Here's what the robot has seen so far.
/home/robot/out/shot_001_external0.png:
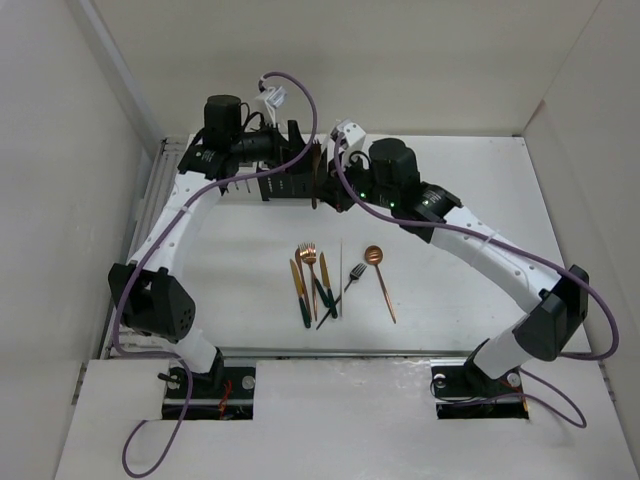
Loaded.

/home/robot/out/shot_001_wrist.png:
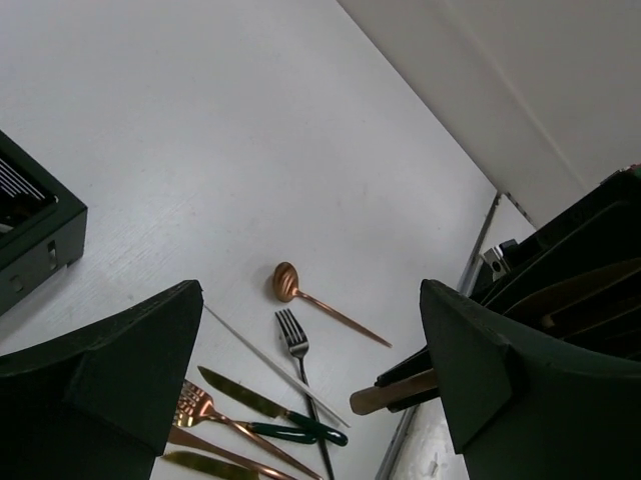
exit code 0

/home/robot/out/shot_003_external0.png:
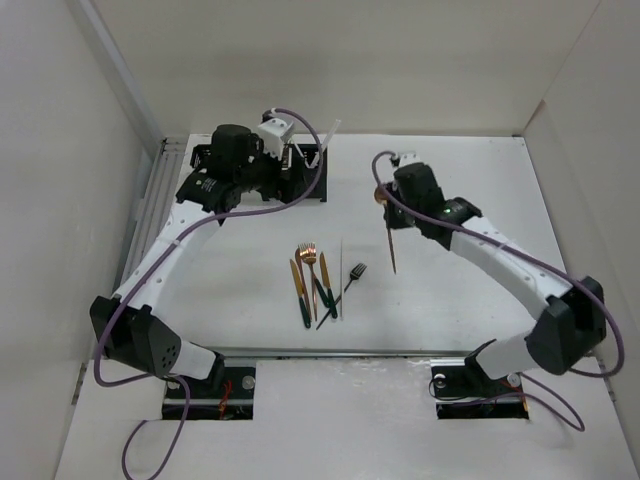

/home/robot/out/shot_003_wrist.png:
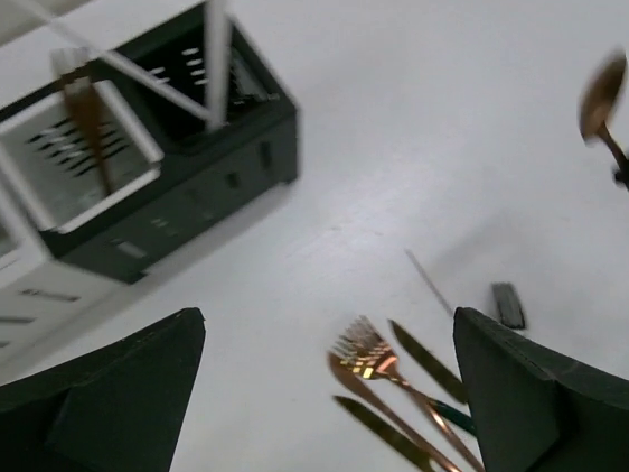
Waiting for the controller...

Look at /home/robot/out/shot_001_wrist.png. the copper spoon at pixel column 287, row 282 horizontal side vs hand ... left
